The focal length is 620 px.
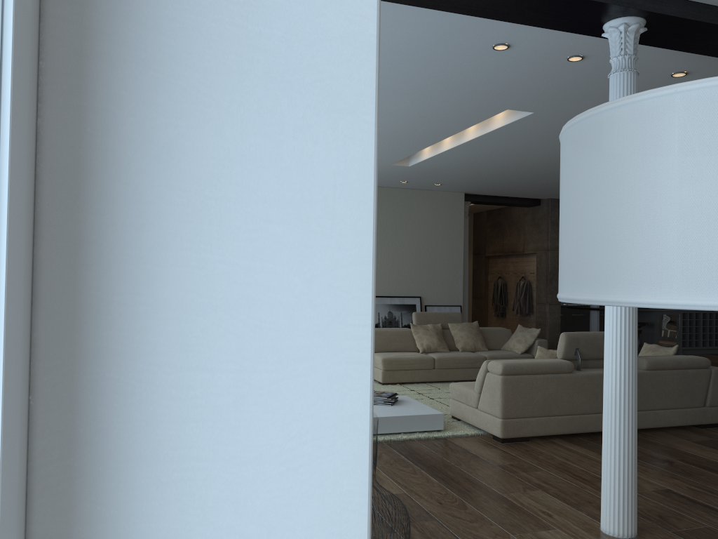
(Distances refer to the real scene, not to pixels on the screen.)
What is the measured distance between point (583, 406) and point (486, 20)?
140 inches

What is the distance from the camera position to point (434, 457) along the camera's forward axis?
4.95 metres

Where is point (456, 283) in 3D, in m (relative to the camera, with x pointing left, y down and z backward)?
(-1.72, 0.24, -11.00)

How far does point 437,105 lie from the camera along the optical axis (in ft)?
18.6

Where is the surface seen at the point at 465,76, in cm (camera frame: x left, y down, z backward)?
(-83, -150, -485)

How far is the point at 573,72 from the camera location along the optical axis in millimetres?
4704

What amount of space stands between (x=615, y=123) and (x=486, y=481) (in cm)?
372

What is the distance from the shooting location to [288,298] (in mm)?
629

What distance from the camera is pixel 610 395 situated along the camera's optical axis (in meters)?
3.50

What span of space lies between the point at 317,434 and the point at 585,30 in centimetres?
369

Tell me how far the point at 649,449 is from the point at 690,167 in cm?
502

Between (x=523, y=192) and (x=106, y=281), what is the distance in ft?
35.9

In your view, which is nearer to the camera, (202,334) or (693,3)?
(202,334)

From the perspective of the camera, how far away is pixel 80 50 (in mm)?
571

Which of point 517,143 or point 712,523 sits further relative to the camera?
point 517,143

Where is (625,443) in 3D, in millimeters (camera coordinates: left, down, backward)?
(-1480, 967, -3450)

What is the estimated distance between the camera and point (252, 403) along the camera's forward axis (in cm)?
62

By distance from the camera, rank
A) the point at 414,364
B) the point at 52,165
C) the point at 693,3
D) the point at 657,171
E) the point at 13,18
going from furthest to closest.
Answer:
1. the point at 414,364
2. the point at 693,3
3. the point at 657,171
4. the point at 52,165
5. the point at 13,18

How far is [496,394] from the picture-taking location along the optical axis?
5465 mm

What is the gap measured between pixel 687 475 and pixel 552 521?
1603 mm

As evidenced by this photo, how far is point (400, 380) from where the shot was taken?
27.1 feet

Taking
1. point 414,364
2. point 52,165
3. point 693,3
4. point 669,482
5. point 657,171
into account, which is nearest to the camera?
point 52,165

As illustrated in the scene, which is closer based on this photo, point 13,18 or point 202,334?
point 13,18
